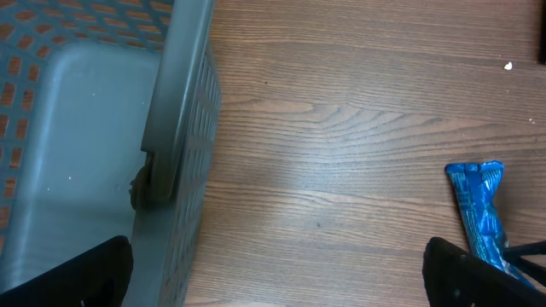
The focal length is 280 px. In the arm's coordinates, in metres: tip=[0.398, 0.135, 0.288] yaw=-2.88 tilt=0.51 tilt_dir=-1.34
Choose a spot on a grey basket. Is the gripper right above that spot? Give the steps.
Grey basket: at (111, 88)
Spot straight below the gripper: (269, 188)
Offset right in the picture ≈ -0.224 m
Offset up in the picture ≈ 0.140 m
Picture right, in the arm's axes = (cos(yaw), sin(yaw)) = (cos(-2.88), sin(-2.88)) = (-0.966, -0.259)
Picture up, in the arm's axes = (-sin(yaw), cos(yaw)) = (0.259, -0.966)
Move = offset right · picture right + offset up · picture up = -0.224 · (-0.966, -0.259) + 0.140 · (0.259, -0.966) = (0.253, -0.077) m
Target = tip + move = (0.398, 0.135) + (0.253, -0.077) = (0.651, 0.058) m
Distance to move = √(0.253² + (-0.077)²) = 0.264 m
Lined up (within 0.02 m)? 0.264 ≥ 0.02, so no
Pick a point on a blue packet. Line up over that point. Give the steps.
Blue packet: at (476, 177)
Spot straight below the gripper: (269, 188)
Offset right in the picture ≈ 0.281 m
Offset up in the picture ≈ 0.019 m
Picture right, in the arm's axes = (cos(yaw), sin(yaw)) = (cos(-2.88), sin(-2.88)) = (-0.966, -0.259)
Picture up, in the arm's axes = (-sin(yaw), cos(yaw)) = (0.259, -0.966)
Move = offset right · picture right + offset up · picture up = 0.281 · (-0.966, -0.259) + 0.019 · (0.259, -0.966) = (-0.267, -0.091) m
Target = tip + move = (0.398, 0.135) + (-0.267, -0.091) = (0.131, 0.044) m
Distance to move = √((-0.267)² + (-0.091)²) = 0.282 m
Lined up already (within 0.02 m)? 0.282 ≥ 0.02, so no
